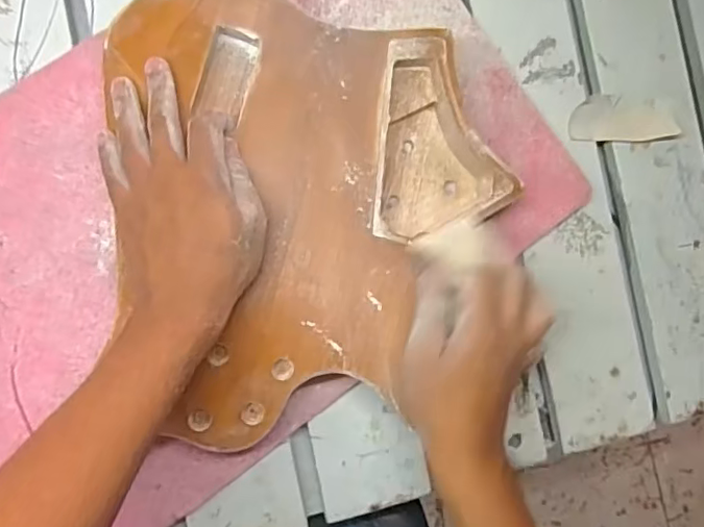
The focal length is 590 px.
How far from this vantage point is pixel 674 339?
20.71 inches

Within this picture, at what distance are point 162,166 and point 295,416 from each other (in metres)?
0.217

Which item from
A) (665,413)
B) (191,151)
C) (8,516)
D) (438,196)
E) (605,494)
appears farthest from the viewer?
(605,494)

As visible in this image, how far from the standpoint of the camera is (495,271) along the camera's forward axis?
0.388 metres

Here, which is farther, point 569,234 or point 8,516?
point 569,234

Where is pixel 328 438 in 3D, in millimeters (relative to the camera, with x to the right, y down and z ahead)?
(-19, 141, 489)

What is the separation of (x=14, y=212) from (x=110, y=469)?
23.8 cm

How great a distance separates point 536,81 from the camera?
0.500 meters

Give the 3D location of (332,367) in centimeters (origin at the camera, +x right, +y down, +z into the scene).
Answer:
(-1.4, 7.4, 43.0)

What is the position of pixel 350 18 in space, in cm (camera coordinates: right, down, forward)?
(-0.1, -20.1, 46.9)

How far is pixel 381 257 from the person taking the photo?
432 mm

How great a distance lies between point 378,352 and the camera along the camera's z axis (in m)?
0.434

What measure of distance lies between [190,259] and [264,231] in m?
0.053

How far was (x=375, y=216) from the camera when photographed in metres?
0.435

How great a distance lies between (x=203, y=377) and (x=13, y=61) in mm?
282

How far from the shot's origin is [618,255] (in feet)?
1.688

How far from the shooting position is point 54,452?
0.942 feet

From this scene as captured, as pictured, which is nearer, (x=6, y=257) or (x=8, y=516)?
(x=8, y=516)

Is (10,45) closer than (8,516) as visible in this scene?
No

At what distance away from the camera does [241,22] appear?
0.414 m

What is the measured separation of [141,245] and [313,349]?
13.8 centimetres

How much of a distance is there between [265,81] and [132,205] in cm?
12.6

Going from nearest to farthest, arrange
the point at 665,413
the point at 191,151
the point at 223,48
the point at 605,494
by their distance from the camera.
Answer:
the point at 191,151
the point at 223,48
the point at 665,413
the point at 605,494
